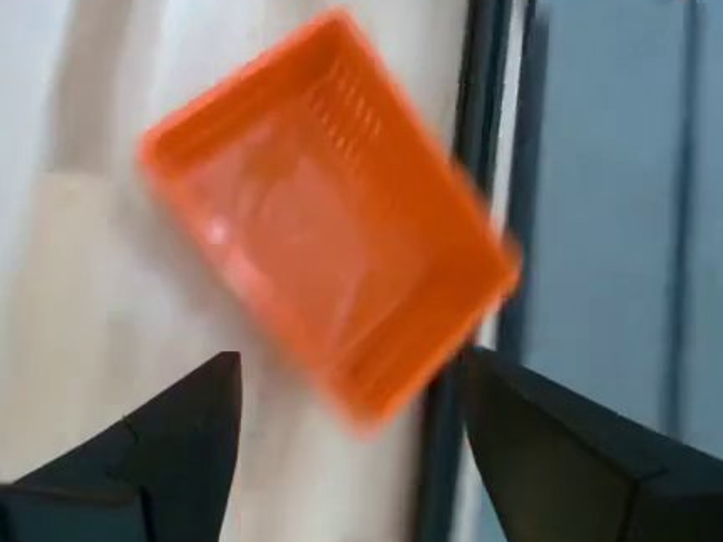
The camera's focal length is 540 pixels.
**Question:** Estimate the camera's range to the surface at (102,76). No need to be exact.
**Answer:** 272mm

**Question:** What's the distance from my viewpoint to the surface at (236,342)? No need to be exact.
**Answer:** 293mm

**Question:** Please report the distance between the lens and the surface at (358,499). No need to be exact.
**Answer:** 320mm

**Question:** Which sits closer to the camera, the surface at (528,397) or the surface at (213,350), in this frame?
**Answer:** The surface at (528,397)

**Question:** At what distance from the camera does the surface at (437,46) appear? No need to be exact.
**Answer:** 387mm

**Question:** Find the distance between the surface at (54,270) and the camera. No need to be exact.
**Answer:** 251mm

